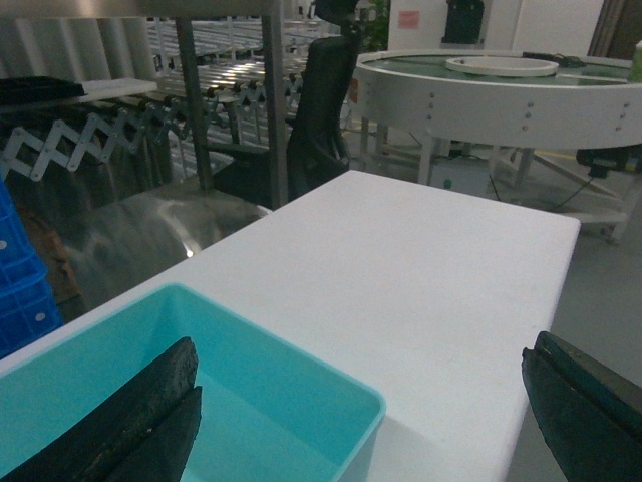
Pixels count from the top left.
Q: Sideways move to line up with the shallow turquoise plastic tray at x=302, y=375, please.
A: left 3.0 cm
Q: Forward distance along the tool axis, fingertips to the shallow turquoise plastic tray at x=302, y=375?
A: 14.1 cm
